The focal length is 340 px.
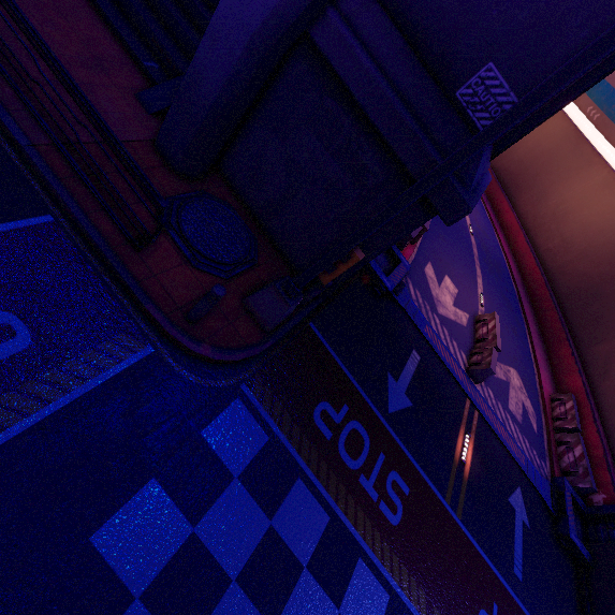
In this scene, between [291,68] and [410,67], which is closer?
[410,67]

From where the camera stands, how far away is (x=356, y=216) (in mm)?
7072

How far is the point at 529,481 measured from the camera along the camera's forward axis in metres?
12.0

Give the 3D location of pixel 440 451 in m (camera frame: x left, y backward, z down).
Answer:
(-3.58, -9.37, 3.89)

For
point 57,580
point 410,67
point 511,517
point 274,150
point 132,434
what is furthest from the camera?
point 511,517

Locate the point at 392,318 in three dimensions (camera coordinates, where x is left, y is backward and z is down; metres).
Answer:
(-2.65, -10.92, 0.34)

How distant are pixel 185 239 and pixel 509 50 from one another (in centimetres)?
610

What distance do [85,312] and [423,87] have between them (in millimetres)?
6537

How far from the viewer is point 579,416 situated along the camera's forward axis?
54.6ft

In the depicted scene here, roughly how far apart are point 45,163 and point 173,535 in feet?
19.6

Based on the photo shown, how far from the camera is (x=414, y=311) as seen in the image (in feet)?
39.4

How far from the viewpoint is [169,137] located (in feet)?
22.7

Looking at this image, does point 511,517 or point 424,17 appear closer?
point 424,17

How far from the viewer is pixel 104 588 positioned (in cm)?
383

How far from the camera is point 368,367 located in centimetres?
896

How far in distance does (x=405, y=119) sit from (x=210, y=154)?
12.7 feet

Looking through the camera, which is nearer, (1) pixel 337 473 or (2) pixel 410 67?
(2) pixel 410 67

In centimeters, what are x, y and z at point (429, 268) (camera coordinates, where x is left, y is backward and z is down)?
(-525, -1499, -166)

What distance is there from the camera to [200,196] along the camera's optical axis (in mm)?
7298

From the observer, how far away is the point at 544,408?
53.4 ft

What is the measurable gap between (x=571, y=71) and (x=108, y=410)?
6745 millimetres

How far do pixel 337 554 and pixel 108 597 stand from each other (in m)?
3.64

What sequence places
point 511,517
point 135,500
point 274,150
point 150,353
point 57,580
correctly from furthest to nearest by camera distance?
1. point 511,517
2. point 274,150
3. point 150,353
4. point 135,500
5. point 57,580
